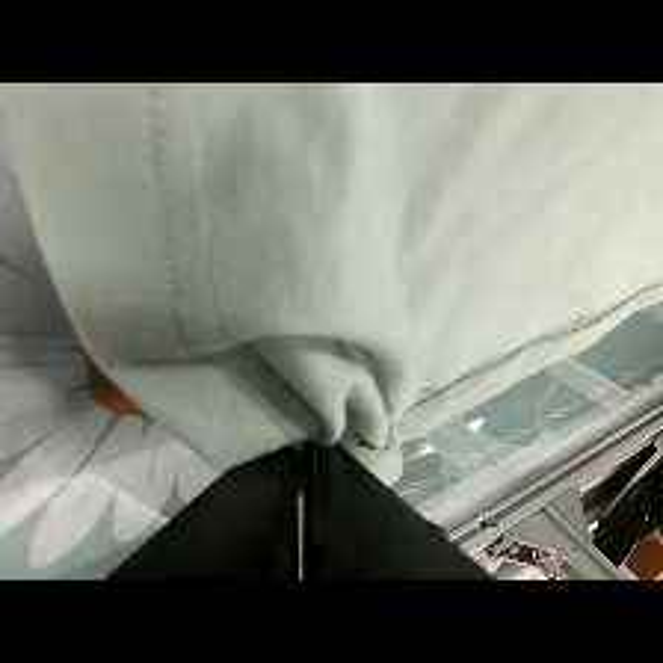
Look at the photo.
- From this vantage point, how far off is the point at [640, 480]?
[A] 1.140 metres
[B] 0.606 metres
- B
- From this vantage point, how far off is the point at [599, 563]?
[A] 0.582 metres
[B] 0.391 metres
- B
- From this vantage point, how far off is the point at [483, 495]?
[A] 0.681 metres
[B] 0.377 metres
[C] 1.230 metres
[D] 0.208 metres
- B
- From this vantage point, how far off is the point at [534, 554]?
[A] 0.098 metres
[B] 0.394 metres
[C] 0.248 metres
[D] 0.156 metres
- B
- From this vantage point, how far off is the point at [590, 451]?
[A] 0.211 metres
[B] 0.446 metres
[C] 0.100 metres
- B
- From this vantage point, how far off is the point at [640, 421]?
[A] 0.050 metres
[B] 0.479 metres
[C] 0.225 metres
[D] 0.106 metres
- B
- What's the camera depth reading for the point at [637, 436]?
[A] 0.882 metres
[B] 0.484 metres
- B
